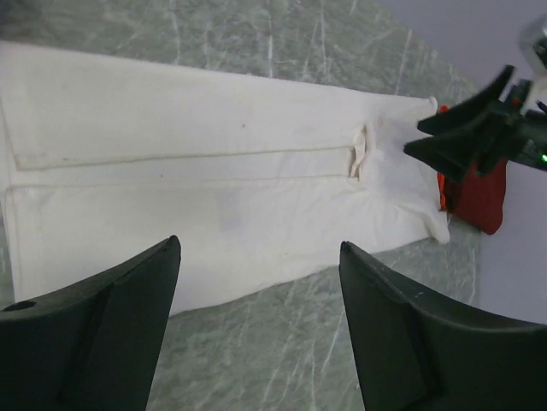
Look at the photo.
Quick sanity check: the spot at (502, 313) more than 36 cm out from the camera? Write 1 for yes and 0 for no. 1
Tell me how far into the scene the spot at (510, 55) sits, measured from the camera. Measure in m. Roughly 0.685 m from the viewpoint.
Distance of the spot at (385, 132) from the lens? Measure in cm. 56.5 cm or so.
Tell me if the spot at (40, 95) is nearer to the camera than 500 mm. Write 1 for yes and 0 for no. 1
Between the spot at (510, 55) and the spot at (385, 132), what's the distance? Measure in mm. Best guess: 376 mm.
